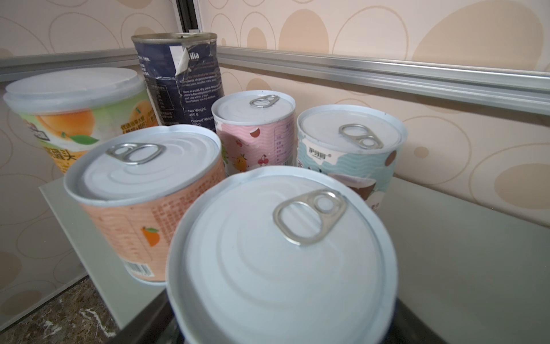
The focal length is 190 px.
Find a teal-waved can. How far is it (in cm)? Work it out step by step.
Pixel: (352, 139)
Edges: (297, 126), (394, 168)
Size in the image = √((394 − 297)² + (168 − 126)²) = 106 px
Actual size ≈ 6.9 cm
Distance = focal length × actual size / size in the image = 190 × 6.9 / 106 = 12.4 cm
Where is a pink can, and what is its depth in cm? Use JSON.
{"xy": [253, 115], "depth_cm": 16.0}
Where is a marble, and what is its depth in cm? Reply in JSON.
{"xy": [73, 318], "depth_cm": 40.4}
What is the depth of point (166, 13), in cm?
45.7
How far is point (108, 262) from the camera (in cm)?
12.4
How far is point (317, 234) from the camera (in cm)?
7.0
